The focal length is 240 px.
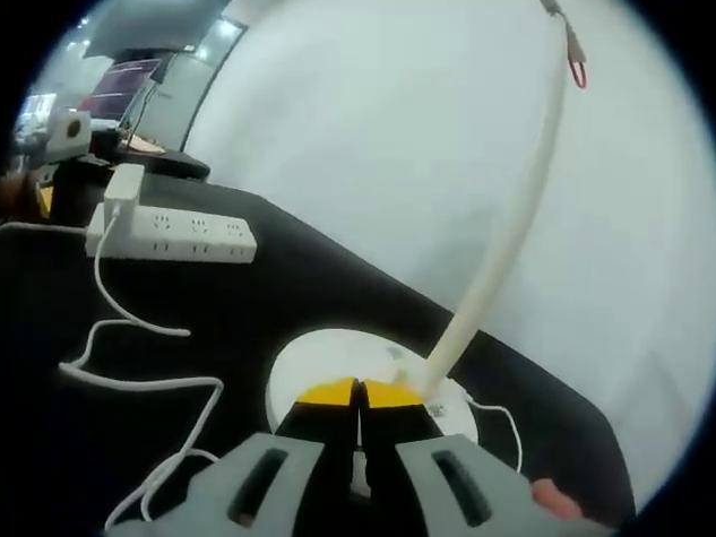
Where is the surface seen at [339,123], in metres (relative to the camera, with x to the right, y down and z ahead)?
(-0.051, -0.404, 0.580)

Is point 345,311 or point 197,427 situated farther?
point 345,311

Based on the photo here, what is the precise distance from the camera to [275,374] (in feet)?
0.398

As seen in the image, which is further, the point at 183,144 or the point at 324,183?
the point at 183,144

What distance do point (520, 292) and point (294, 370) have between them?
0.384 metres

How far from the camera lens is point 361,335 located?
0.197 meters

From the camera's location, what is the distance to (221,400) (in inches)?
3.85

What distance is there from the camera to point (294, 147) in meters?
0.691

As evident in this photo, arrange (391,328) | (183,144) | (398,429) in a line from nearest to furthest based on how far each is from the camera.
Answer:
(398,429)
(391,328)
(183,144)

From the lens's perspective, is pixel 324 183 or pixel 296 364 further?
pixel 324 183

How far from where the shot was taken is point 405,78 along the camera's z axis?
459 mm

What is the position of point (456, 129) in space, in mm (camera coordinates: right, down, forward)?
(199, -283, 397)

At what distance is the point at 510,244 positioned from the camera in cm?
13.1

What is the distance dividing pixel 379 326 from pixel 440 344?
0.121 metres

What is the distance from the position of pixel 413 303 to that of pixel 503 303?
0.167m

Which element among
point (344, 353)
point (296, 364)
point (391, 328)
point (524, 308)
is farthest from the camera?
point (524, 308)

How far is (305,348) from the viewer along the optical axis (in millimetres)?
153

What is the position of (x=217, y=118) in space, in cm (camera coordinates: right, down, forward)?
(-99.3, -106.8, 123.3)

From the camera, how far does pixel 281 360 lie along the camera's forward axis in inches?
5.27

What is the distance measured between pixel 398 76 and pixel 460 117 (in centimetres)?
23.2

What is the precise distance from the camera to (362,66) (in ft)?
1.763

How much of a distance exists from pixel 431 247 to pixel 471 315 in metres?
0.325

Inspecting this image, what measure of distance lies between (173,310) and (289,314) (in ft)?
0.338
